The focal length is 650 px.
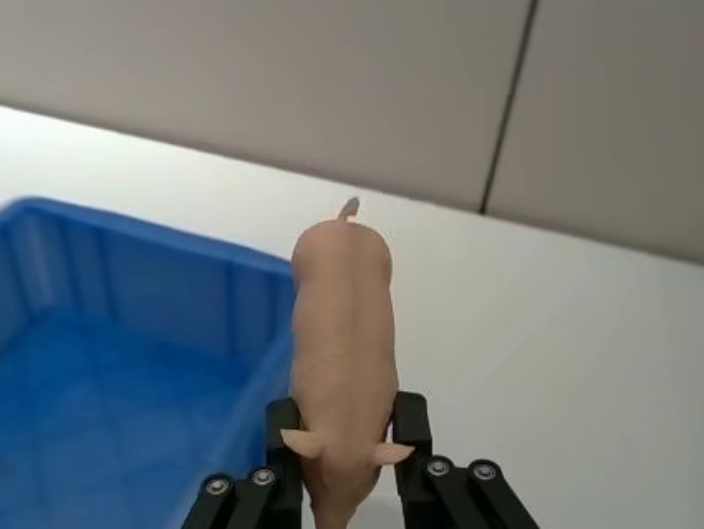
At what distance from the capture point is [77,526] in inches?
10.64

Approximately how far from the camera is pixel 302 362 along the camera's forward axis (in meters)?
0.168

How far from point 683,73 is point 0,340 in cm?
44.4

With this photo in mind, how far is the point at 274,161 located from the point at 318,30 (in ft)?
0.381

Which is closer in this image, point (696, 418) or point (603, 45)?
point (696, 418)

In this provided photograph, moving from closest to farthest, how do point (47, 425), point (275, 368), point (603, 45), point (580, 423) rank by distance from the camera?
point (275, 368) < point (47, 425) < point (580, 423) < point (603, 45)

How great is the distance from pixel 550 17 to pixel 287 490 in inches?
15.16

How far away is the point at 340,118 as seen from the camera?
0.510 m

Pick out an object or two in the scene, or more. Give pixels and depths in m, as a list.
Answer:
- box (48, 405): 0.317 m
- doll (343, 335): 0.166 m

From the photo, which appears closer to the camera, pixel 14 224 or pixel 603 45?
pixel 14 224

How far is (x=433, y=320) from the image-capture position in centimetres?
40.4

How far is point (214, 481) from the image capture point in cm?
14.5

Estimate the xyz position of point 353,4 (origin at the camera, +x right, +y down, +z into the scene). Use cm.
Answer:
(0.1, -18.5, 46.0)

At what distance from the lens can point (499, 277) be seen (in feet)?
1.465

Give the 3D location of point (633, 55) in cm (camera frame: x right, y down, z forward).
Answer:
(18.4, -13.7, 43.1)

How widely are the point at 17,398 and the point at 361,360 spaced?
0.231 m

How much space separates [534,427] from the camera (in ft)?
1.134

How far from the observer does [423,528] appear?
15.0 centimetres
